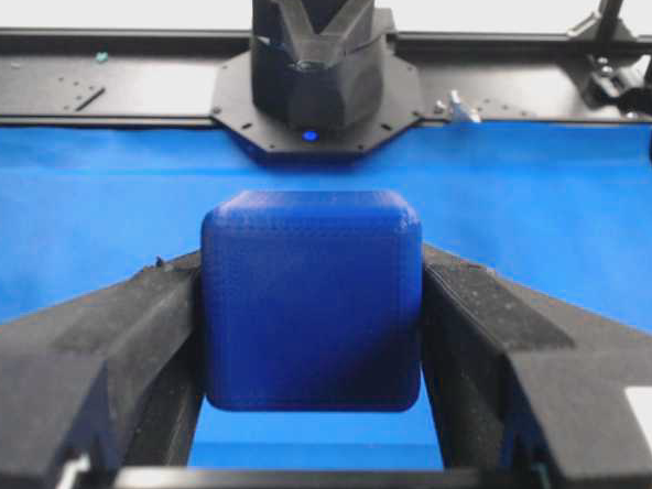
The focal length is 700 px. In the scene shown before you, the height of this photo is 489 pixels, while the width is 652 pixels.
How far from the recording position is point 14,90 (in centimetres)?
71.4

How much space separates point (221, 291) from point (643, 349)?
0.241ft

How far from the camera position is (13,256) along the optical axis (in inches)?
21.40

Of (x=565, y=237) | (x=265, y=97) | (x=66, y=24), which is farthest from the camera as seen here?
(x=66, y=24)

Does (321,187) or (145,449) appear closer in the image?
(145,449)

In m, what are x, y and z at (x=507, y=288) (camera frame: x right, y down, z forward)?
(0.032, 0.008, 0.124)

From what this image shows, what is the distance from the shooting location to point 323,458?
42.9cm

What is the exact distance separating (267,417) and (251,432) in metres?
0.014

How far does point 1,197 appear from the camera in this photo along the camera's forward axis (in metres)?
0.591

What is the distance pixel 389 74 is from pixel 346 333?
23.43 inches

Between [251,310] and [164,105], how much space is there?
606mm

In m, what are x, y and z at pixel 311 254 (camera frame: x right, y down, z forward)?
(-0.003, 0.002, 0.132)

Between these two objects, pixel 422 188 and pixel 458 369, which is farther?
pixel 422 188

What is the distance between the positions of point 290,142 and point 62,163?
0.206 m

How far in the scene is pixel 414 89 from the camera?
2.231ft

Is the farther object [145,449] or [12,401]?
[145,449]

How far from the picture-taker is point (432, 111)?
27.50 inches

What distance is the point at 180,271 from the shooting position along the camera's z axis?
0.135 metres

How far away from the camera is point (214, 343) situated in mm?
136

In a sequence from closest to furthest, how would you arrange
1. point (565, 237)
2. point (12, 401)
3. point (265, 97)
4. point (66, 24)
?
1. point (12, 401)
2. point (565, 237)
3. point (265, 97)
4. point (66, 24)

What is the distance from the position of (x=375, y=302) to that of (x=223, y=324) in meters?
0.029

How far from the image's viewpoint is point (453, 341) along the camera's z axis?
4.95 inches

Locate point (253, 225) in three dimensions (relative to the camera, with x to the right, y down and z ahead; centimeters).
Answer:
(-1.4, -0.4, 13.1)
